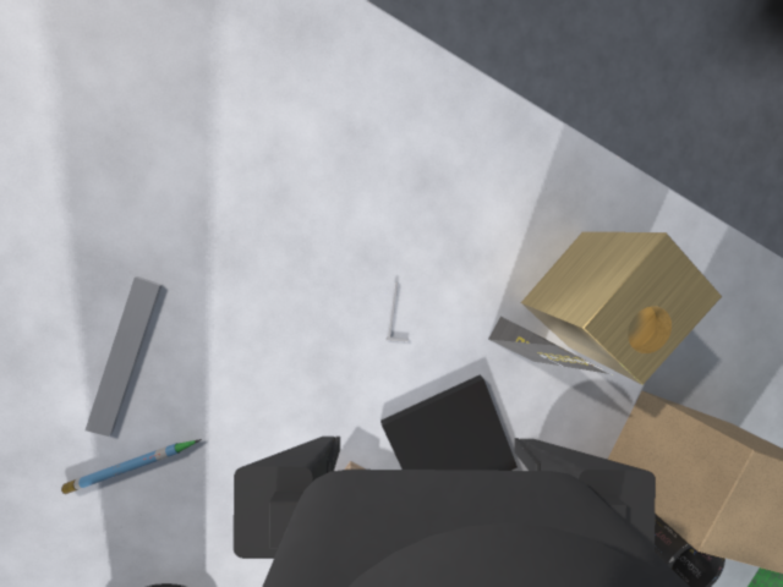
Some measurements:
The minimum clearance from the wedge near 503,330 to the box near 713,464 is 4.4 inches.
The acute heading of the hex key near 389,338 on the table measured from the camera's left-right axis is 82°.
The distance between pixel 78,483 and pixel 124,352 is 4.1 inches.
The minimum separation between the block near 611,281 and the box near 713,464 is 3.4 inches.
